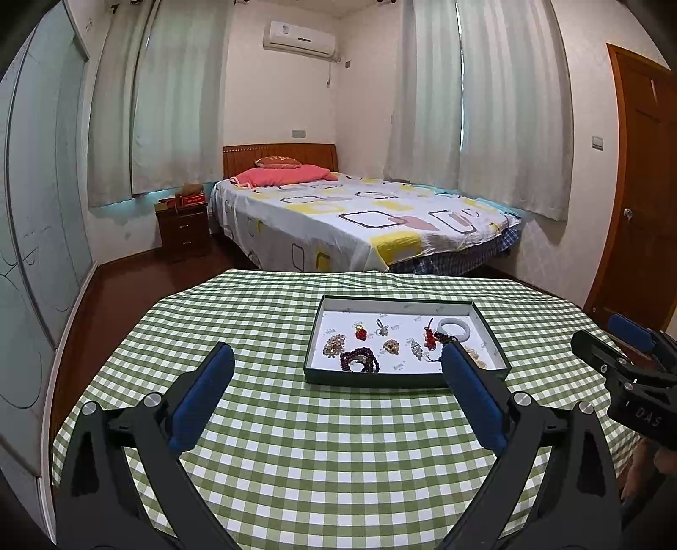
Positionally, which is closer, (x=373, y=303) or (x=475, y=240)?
(x=373, y=303)

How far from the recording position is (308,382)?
36.6 centimetres

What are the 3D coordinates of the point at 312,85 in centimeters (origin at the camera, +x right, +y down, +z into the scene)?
(-30.5, -217.0, 243.7)

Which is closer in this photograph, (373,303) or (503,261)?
(373,303)

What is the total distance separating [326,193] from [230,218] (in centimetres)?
75.6

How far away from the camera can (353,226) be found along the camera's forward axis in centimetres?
87.4

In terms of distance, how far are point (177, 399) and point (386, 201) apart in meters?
1.42

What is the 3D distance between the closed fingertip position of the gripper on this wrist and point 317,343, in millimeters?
334

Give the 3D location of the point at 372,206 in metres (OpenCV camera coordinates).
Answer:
(0.163, -0.321, 1.227)

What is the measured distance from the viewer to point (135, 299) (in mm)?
1420

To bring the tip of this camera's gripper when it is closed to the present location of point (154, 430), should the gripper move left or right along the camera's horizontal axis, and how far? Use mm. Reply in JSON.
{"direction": "left", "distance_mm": 55}

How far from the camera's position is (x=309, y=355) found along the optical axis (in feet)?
1.26

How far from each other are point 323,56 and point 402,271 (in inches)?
115.49

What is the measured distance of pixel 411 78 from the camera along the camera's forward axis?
5.782ft

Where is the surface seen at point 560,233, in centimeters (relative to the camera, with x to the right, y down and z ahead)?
(151.4, -27.1, 128.3)

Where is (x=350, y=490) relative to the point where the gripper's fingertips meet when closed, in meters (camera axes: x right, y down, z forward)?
(0.014, 0.206, 0.083)

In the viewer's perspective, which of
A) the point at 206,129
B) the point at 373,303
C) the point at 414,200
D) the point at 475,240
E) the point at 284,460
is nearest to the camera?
the point at 284,460

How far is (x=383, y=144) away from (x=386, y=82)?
690 millimetres

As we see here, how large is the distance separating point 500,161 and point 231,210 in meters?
1.97

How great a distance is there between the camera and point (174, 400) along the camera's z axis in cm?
6.9

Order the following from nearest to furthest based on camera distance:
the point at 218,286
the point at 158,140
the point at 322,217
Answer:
the point at 218,286 → the point at 322,217 → the point at 158,140

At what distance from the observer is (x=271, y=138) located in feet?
8.04

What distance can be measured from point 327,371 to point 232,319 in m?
0.26

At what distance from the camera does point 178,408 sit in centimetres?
6.7

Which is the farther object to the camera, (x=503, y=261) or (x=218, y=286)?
(x=503, y=261)

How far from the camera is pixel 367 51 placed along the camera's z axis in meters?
2.08

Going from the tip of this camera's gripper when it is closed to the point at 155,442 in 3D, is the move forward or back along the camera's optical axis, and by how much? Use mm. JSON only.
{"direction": "back", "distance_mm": 82}
